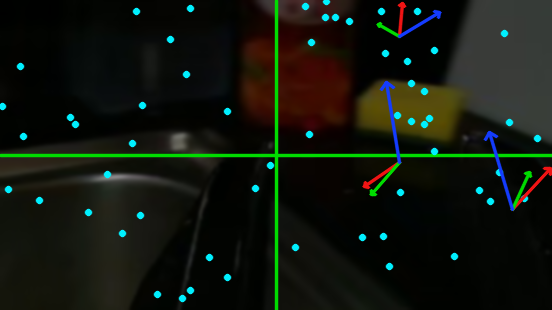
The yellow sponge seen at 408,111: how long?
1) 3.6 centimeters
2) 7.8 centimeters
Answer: 2
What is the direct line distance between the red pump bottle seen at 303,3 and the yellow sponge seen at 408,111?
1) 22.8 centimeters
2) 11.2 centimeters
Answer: 2
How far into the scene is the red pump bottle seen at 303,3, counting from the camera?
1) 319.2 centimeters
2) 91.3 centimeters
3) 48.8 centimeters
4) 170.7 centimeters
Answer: 3
